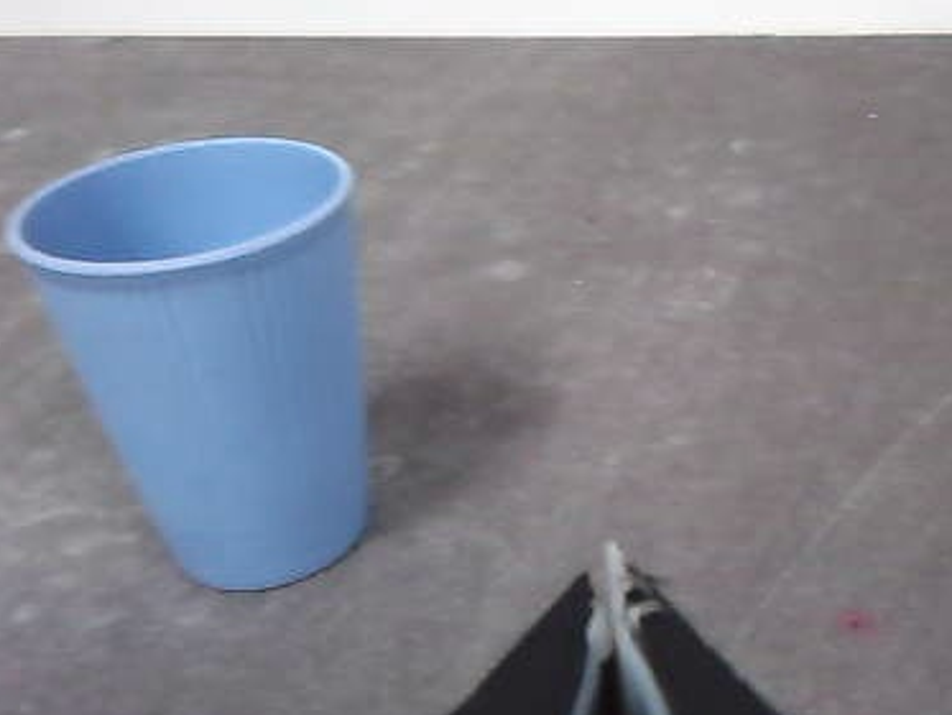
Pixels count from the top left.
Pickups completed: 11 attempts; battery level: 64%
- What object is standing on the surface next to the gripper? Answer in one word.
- Cup
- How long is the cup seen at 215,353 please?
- It's about 11.8 centimetres long.
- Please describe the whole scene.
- A blue cup with an open top stands on the left side of a grey, marked surface, with a shadow beside it. The dark tips of a gripper point in from the bottom edge, and a white strip runs along the top of the photo.
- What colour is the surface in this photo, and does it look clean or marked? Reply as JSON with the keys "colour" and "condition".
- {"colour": "grey", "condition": "marked"}
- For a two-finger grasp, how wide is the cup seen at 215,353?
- It measures about 6.9 centimetres.
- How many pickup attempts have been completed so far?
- 11 pickup attempts have been completed.
